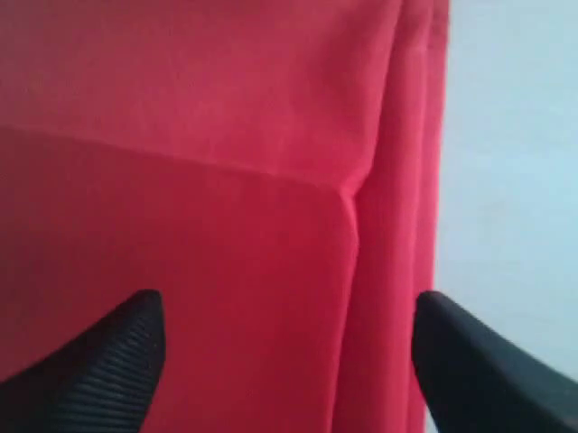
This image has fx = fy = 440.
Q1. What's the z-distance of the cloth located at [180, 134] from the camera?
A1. Close to 7.1 inches.

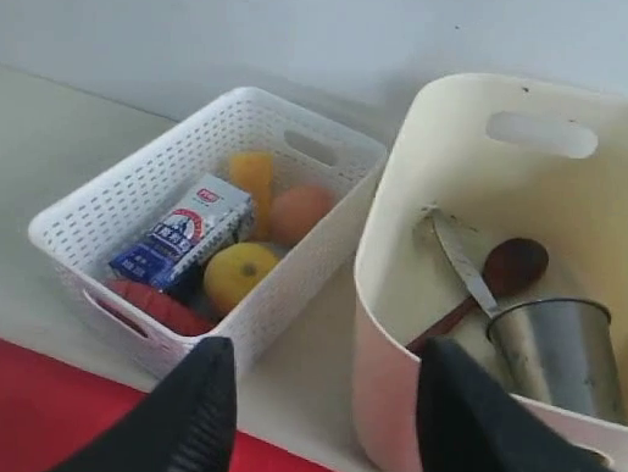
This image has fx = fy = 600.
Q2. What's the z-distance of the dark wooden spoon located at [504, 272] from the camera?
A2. Close to 17.7 inches.

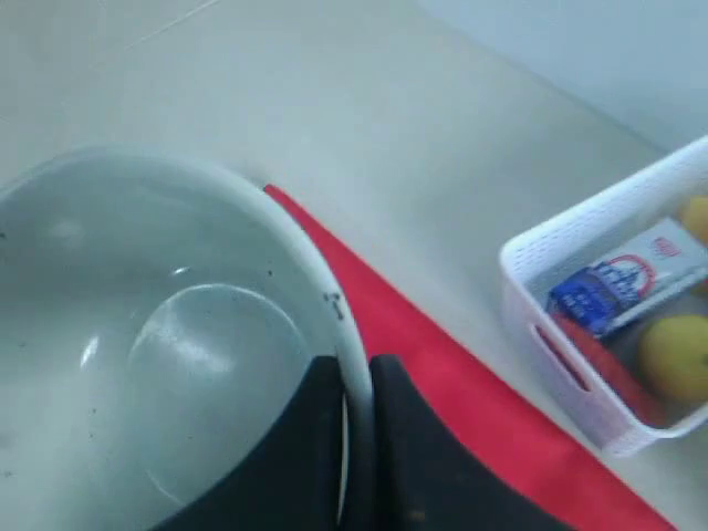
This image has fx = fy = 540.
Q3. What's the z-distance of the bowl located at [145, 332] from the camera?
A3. Close to 6.8 inches.

